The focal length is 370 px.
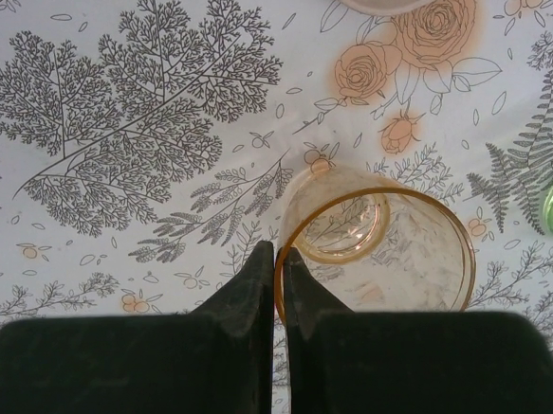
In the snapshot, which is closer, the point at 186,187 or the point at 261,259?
the point at 261,259

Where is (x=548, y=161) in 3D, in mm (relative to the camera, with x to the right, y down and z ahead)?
(157, -26, 213)

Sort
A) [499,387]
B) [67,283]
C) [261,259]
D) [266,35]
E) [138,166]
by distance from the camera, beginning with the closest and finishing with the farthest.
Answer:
[499,387] < [261,259] < [266,35] < [138,166] < [67,283]

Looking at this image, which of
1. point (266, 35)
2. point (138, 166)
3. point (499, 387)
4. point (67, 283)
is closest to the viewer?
point (499, 387)

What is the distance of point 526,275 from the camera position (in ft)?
0.81

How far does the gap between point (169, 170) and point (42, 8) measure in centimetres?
9.2

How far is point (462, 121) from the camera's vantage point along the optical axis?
0.20 m

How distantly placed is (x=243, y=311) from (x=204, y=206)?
13.6 centimetres

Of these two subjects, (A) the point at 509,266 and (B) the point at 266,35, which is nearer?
(B) the point at 266,35

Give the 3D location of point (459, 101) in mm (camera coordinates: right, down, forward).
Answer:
(97, -56, 195)

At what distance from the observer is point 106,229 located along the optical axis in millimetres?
213

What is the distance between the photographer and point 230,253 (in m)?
0.23

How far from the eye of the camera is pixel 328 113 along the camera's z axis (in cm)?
19.3

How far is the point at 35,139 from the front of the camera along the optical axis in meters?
0.19

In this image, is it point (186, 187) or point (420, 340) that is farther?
point (186, 187)

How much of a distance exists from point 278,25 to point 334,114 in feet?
0.17

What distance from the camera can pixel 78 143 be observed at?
19.2cm

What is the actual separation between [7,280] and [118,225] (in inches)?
3.20

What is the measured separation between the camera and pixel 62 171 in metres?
0.20

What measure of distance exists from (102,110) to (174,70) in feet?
0.14

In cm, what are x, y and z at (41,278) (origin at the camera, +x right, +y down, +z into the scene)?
(-14.3, 4.3, 22.4)

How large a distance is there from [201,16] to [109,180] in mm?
98

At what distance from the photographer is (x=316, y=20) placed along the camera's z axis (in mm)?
175
